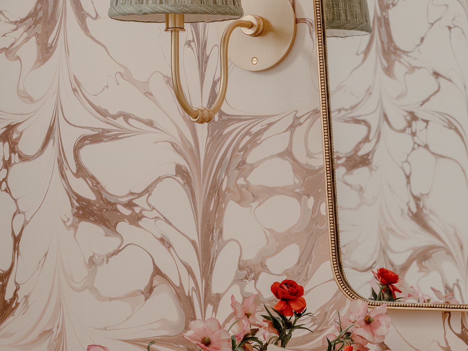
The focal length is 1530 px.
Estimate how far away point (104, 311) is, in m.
2.132
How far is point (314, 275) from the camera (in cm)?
196.6
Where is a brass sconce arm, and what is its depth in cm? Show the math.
Location: (220, 97)
Edge pixels: (184, 110), (232, 20)
Size in the image = sqrt((232 - 184)^2 + (110 - 20)^2) = 102 px
Real size ≈ 13.3 cm
Distance = focal length * real size / size in the image = 1530 * 13.3 / 102 = 199.5 cm
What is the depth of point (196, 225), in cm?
206.2
